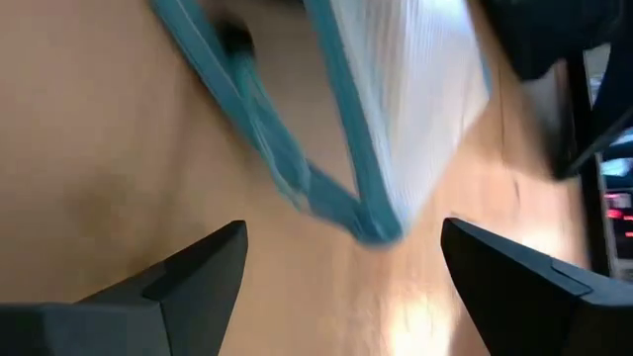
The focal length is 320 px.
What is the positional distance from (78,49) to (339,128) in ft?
0.345

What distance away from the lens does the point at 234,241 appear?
3.63 inches

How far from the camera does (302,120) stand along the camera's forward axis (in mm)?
144

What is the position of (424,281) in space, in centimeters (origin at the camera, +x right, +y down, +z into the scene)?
(6.2, 5.8, 18.3)

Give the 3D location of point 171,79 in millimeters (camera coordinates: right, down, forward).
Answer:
(-50, -35, 111)

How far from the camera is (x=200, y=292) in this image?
0.072 meters

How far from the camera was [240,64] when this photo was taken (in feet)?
0.400

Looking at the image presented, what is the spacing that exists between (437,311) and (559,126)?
0.352 metres

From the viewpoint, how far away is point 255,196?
0.124 m

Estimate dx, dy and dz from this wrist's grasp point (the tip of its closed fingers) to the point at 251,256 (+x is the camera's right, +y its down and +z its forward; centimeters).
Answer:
(-3.5, 1.0, 1.1)

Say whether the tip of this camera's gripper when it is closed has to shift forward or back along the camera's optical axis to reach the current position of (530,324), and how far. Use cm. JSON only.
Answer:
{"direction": "back", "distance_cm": 4.0}

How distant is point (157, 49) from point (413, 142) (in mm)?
94

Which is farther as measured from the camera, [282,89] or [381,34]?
[282,89]

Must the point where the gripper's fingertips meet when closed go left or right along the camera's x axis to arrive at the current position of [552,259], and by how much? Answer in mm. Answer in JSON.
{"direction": "right", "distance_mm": 44}

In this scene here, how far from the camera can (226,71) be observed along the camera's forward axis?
11.6 centimetres

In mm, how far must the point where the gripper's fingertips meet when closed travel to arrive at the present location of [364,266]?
53

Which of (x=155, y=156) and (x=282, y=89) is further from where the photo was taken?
(x=282, y=89)

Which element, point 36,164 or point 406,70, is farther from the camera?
point 406,70

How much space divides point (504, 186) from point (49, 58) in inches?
11.81

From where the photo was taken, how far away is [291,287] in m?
0.128

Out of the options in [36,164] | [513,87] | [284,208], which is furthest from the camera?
[513,87]

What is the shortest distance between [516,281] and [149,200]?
0.340ft

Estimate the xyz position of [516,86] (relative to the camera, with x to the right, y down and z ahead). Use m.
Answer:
(0.205, -0.095, 0.326)

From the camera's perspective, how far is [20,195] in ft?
0.269

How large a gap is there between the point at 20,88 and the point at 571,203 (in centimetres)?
49.1

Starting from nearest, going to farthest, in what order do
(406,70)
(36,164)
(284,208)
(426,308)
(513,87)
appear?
(36,164) → (406,70) → (284,208) → (426,308) → (513,87)

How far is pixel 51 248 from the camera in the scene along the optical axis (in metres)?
0.084
